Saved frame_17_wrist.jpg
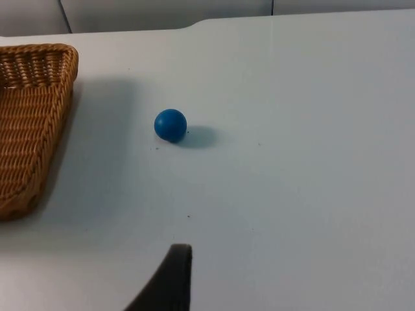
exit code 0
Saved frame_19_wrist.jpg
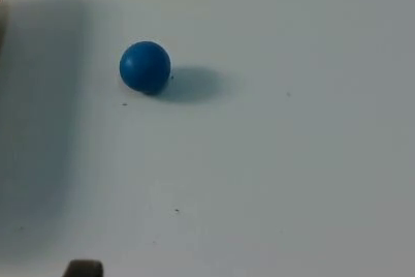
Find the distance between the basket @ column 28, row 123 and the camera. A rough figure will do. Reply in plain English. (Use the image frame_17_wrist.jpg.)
22 inches from the camera.
